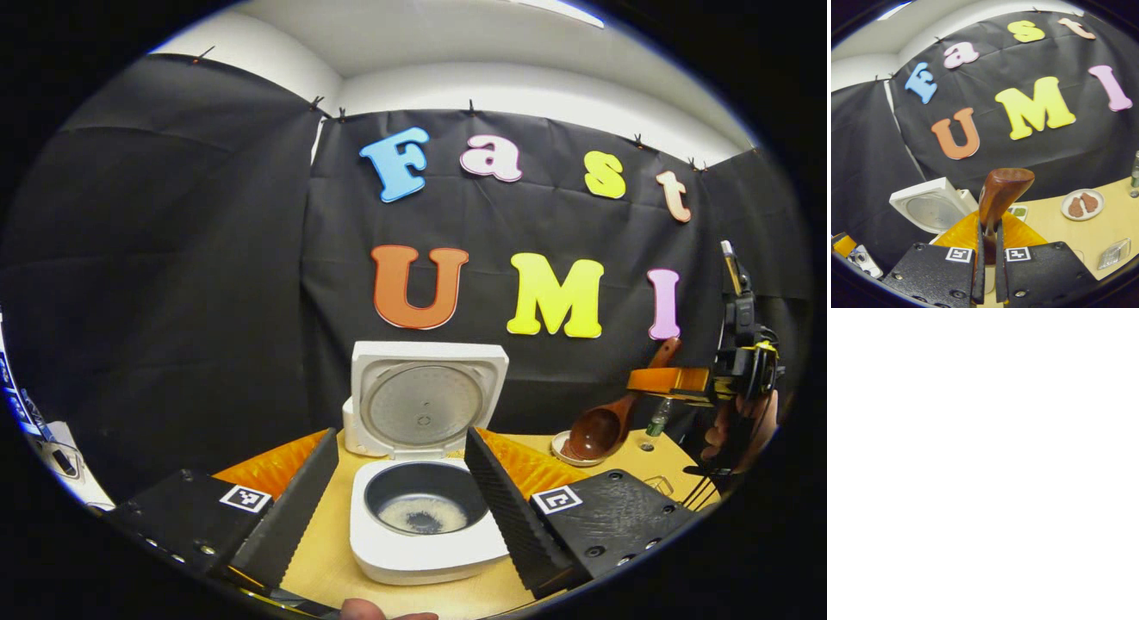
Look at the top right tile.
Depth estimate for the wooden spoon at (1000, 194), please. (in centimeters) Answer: 8.3 cm
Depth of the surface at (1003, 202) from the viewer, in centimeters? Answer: 8.8 cm
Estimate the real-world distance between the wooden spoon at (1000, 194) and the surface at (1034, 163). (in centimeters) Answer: 66.3 cm
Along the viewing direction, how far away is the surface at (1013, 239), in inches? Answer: 3.2 in
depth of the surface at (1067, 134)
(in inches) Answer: 23.6 in
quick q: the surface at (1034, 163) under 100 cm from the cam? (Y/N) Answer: Y
